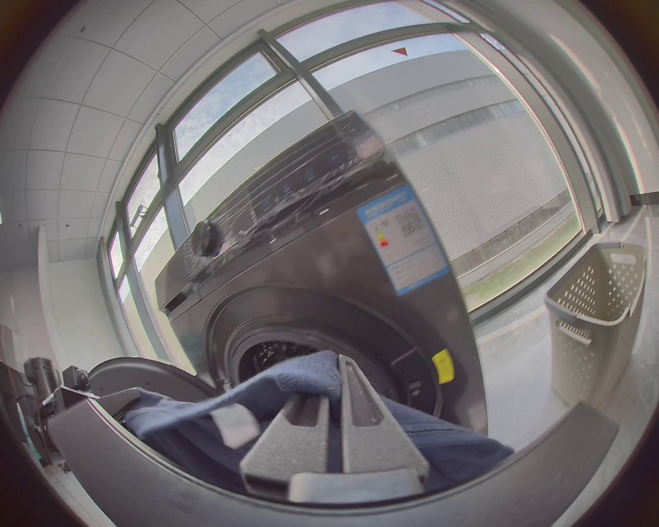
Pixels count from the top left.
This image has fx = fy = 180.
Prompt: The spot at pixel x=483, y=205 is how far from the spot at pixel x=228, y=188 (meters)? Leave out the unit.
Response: 1.678

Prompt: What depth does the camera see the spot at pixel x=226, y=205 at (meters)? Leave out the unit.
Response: 0.244

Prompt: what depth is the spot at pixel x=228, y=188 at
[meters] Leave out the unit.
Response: 1.146

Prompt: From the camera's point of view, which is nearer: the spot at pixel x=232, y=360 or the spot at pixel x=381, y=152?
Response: spot at pixel x=381, y=152

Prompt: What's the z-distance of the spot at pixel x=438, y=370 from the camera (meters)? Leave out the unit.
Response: 0.190

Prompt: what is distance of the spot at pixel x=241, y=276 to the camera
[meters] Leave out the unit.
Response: 0.246

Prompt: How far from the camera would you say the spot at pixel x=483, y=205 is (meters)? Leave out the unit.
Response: 0.795

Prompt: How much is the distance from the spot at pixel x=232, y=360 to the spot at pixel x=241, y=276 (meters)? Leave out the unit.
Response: 0.185

